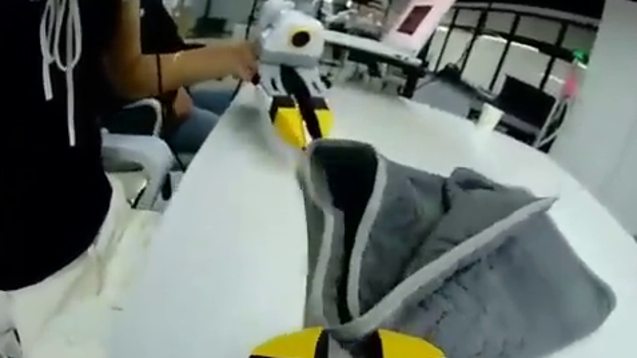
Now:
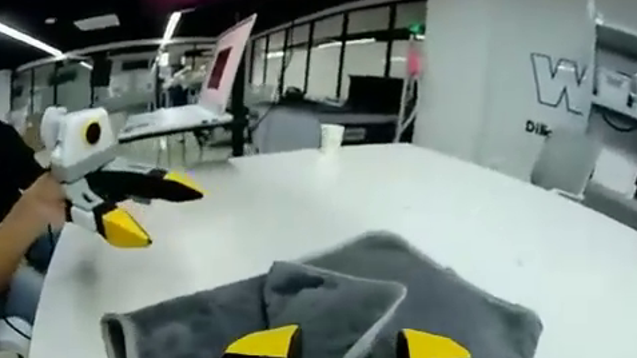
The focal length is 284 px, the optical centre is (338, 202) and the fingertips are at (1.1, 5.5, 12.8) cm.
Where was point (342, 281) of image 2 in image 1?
[507, 191]
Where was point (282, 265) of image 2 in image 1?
[466, 170]
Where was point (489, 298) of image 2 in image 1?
[584, 266]
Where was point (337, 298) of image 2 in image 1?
[504, 199]
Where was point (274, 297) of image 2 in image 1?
[455, 187]
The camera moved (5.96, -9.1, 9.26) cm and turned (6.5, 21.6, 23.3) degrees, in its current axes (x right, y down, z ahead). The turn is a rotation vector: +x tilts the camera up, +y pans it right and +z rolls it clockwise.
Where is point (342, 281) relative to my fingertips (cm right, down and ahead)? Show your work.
Same point in image 1: (507, 191)
Lens distortion: too large to triangulate
Estimated depth ≈ 22.6 cm
Right of the camera = (x - centre x) · depth / focal length = (342 - 338) · 22.6 / 284 = 0.3 cm
Down from the camera = (y - centre y) · depth / focal length = (281 - 202) · 22.6 / 284 = 6.3 cm
Offset = (right, down, depth) - fingertips = (0.3, 6.3, 22.6) - (1.1, 5.5, 12.8) = (-0.8, 0.8, 9.8) cm
Between the fingers? no
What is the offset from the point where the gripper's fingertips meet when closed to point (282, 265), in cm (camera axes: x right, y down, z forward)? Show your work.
Same point in image 1: (466, 170)
Lens distortion: too large to triangulate
Estimated depth ≈ 25.5 cm
Right of the camera ≈ -5.2 cm
Down from the camera ≈ 5.8 cm
Offset = (right, down, depth) - fingertips = (-5.2, 5.8, 25.5) - (1.1, 5.5, 12.8) = (-6.3, 0.3, 12.7) cm
Between the fingers? no
